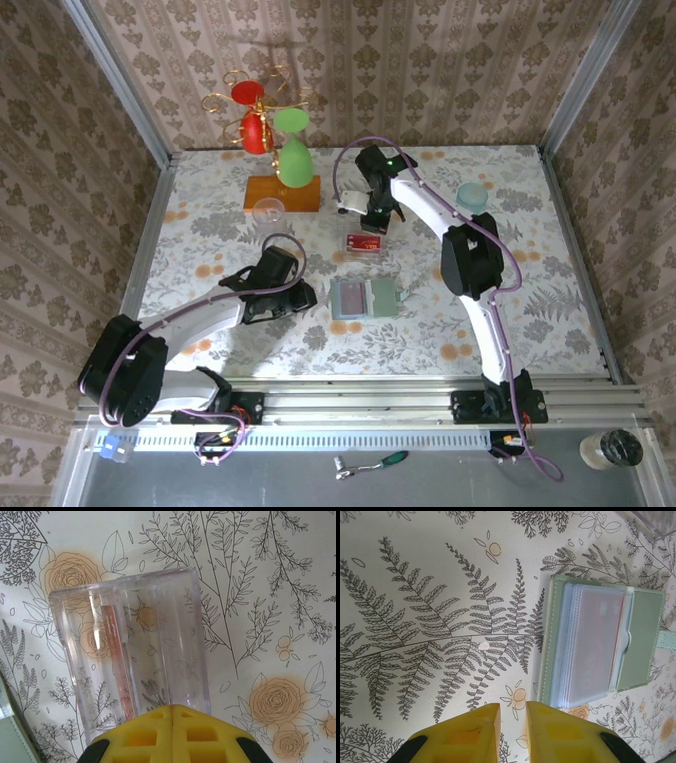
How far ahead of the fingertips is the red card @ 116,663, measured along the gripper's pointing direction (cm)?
About 5 cm.
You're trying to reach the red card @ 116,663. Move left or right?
Left.
